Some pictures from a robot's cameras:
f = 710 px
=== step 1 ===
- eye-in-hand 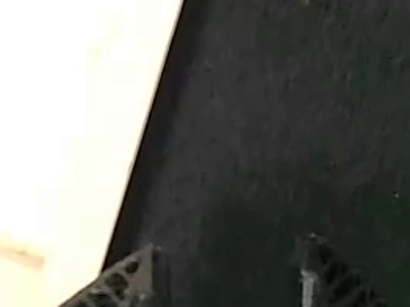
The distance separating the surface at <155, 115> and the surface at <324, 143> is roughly 34 mm.
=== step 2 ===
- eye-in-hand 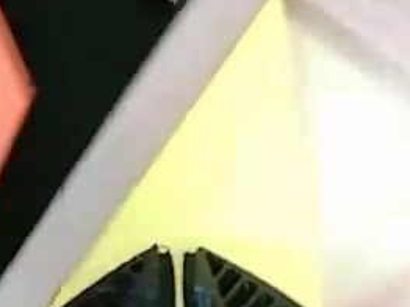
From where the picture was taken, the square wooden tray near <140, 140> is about 137 mm away.
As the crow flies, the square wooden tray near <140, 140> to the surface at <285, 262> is 41 mm.
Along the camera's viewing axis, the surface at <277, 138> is 138 mm out.
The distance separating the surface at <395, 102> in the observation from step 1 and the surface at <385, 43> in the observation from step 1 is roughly 12 mm.
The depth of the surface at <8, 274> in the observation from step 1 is 137 mm.
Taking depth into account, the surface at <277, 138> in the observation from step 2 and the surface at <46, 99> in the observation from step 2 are 45 mm apart.
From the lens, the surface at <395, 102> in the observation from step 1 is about 142 mm away.
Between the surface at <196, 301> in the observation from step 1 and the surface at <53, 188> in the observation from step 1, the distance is 37 mm.
